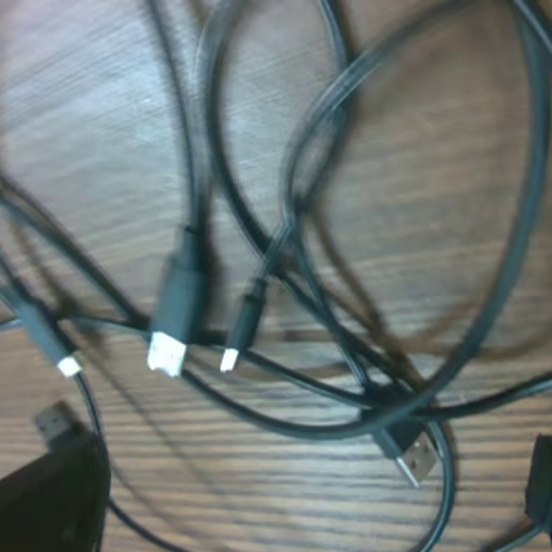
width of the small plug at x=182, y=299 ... 1.5 cm
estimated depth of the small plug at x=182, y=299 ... 15.2 cm
